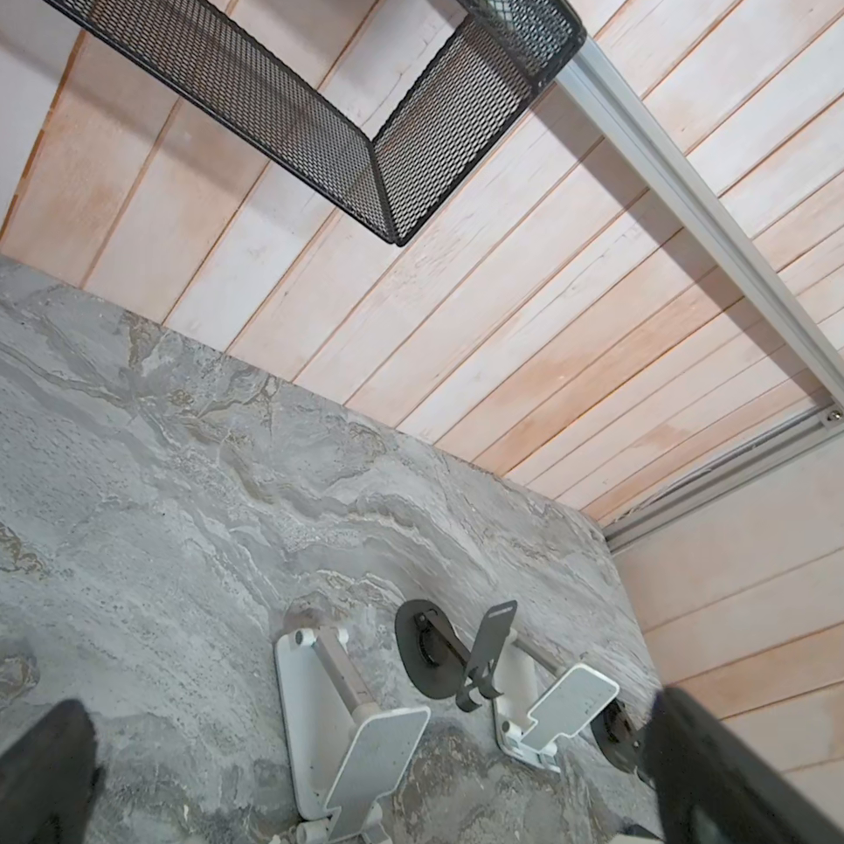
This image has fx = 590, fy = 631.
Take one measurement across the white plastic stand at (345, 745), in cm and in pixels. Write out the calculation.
Real span: about 8.9 cm
Edge pixels: (290, 752), (421, 736)
Span in pixels = sqrt((421 - 290)^2 + (752 - 736)^2) = 132 px
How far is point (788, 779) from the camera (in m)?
0.717
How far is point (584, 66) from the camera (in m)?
0.387
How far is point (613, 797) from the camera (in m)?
0.599
